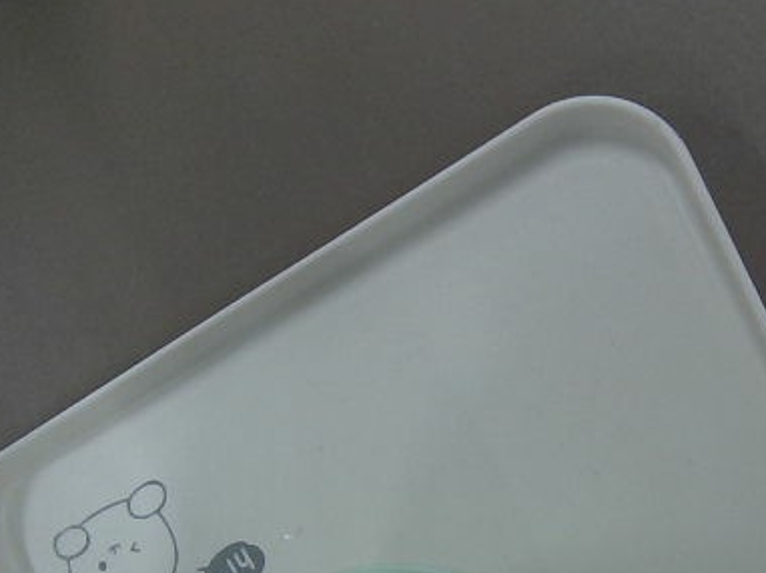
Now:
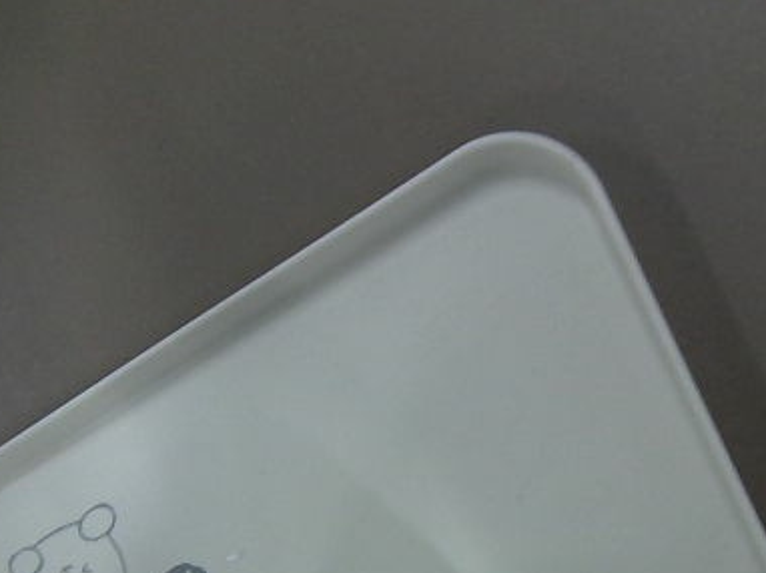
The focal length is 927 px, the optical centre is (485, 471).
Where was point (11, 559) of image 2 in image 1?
[56, 538]
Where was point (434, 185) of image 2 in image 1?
[510, 148]
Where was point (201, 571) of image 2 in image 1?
[257, 550]
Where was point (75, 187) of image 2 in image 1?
[127, 154]
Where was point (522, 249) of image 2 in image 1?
[602, 215]
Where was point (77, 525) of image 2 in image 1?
[125, 503]
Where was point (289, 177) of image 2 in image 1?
[354, 142]
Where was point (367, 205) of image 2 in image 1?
[437, 171]
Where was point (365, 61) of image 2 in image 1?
[437, 21]
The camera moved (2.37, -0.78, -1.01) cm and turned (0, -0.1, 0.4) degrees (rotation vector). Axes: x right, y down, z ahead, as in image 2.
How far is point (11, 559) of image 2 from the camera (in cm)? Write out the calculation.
In image 1: (56, 538)
Lens distortion: small
Without the rotation = (56, 538) rotated by (0, 0.1, -0.4) degrees = (58, 541)
Parallax in x = 58 - 11 = 47 px
Pixels from centre = 58 - 485 = -427 px
Depth = (focal length · move right - pixels from centre · move ahead) / parallax = (927 · 2.37 - (-427) · (-1.01)) / 47 = (2196.99 - 431.27) / 47 = 1765.72 / 47 = 37.6 cm
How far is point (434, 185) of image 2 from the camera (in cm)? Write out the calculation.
In image 1: (510, 148)
Lens distortion: small
Without the rotation = (510, 148) rotated by (0, 0.1, -0.4) degrees = (509, 148)
Parallax in x = 509 - 434 = 75 px
Pixels from centre = 509 - 485 = 24 px
Depth = (focal length · move right - pixels from centre · move ahead) / parallax = (927 · 2.37 - 24 · (-1.01)) / 75 = (2196.99 - (-24.24)) / 75 = 2221.23 / 75 = 29.6 cm
